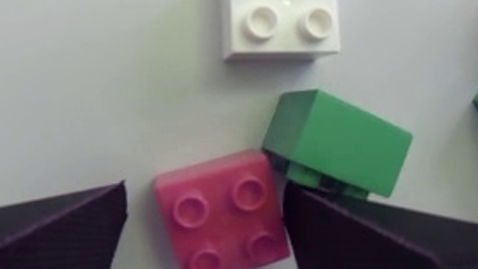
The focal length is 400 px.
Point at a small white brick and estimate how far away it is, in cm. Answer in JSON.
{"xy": [279, 13], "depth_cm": 10.5}
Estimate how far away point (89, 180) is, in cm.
11.8
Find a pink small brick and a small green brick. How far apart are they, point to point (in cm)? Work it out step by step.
Pink small brick: pixel (217, 198), depth ≈ 10.2 cm
Small green brick: pixel (330, 137), depth ≈ 9.4 cm
Gap across the image ≈ 3.2 cm
Depth gap = 10.2 - 9.4 = 0.8 cm
Distance = √(gap across the image² + depth gap²) = √(3.2² + 0.8²) = 3.3 cm
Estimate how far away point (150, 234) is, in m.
0.119
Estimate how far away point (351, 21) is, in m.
0.127
